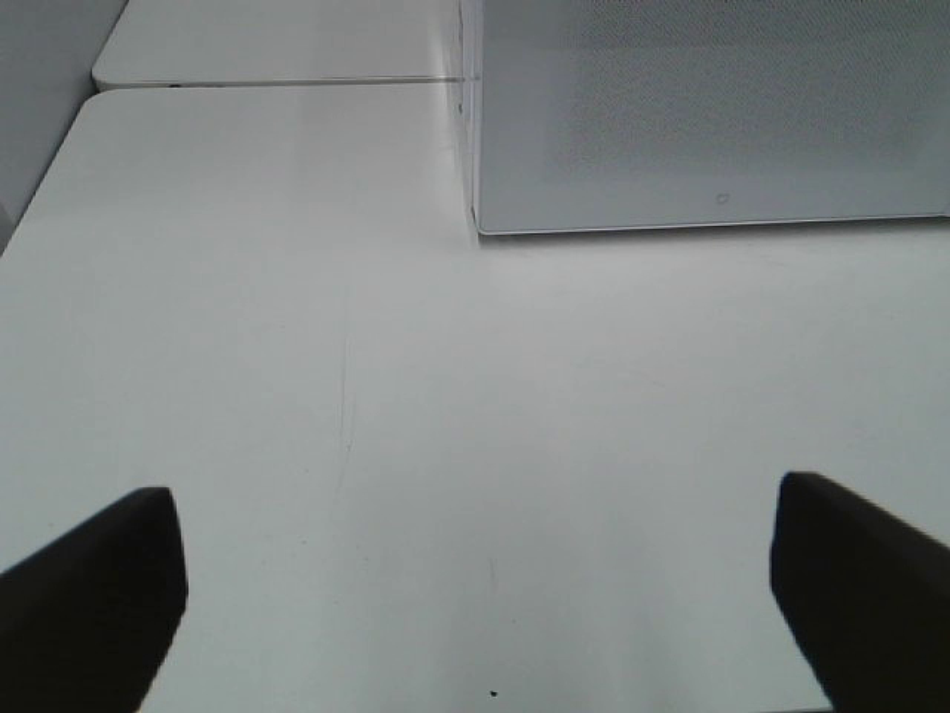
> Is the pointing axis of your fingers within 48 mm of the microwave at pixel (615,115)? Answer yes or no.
No
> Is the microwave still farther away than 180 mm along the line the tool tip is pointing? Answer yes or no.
Yes
